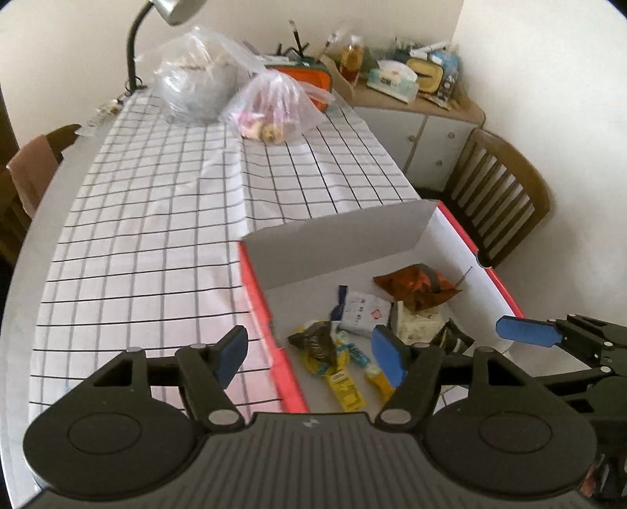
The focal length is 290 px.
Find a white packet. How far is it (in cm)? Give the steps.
Location: (365, 311)
Edge pixels: (343, 309), (388, 320)
Size in the image = sqrt((388 - 343)^2 + (320 - 309)^2) = 46 px
True size ≈ 5.9 cm
Depth = focal length * true size / size in the image = 290 * 5.9 / 46 = 37.2 cm
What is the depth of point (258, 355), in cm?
32.2
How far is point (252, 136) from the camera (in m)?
0.578
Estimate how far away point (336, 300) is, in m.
0.383
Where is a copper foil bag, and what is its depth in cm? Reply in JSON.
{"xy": [415, 283], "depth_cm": 33.5}
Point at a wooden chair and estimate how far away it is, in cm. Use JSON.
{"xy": [497, 196], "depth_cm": 91.7}
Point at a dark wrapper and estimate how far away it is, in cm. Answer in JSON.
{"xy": [318, 341], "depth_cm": 29.5}
